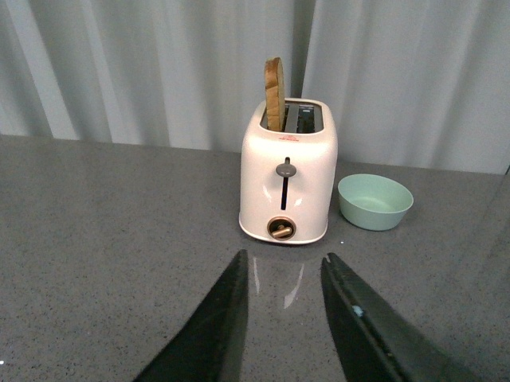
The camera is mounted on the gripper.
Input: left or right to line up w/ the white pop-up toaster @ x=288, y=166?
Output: right
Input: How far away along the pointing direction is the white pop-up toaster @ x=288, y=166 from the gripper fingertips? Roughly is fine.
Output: 26 cm
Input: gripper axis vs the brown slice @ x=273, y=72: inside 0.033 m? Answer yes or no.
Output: yes
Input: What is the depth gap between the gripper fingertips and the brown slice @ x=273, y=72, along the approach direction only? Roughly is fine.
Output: 36 cm
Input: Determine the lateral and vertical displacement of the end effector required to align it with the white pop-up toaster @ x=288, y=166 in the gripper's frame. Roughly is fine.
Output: right by 3 cm and down by 9 cm
